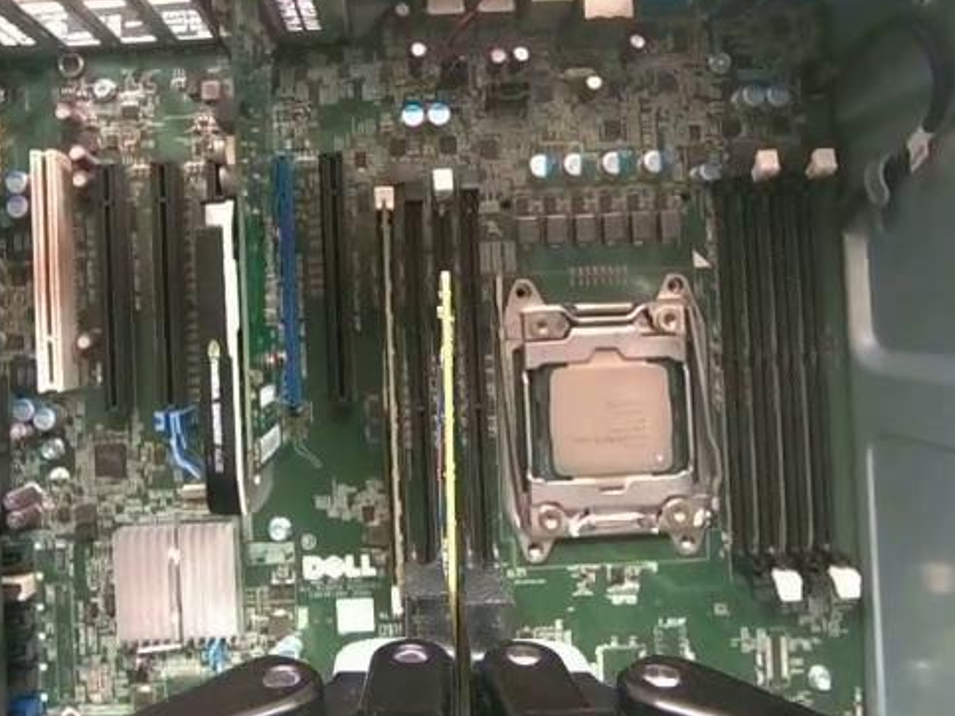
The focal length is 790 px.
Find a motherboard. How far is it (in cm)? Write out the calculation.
Position in the image: (408, 301)
Opposite edges: (10, 379), (842, 357)
Apparent size = sqrt((842 - 10)**2 + (379 - 357)**2) = 832 px
True size ~ 30.5 cm
Distance from the camera = focal length * true size / apparent size = 790 * 30.5 / 832 = 29.0 cm
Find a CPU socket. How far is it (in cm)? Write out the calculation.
Position in the image: (609, 447)
Opposite edges: (605, 303), (611, 534)
Apparent size = sqrt((611 - 605)**2 + (534 - 303)**2) = 231 px
True size ~ 8.4 cm
Distance from the camera = focal length * true size / apparent size = 790 * 8.4 / 231 = 28.7 cm
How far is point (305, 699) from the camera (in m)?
0.100
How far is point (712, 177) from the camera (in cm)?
28.1
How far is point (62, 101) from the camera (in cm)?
29.0
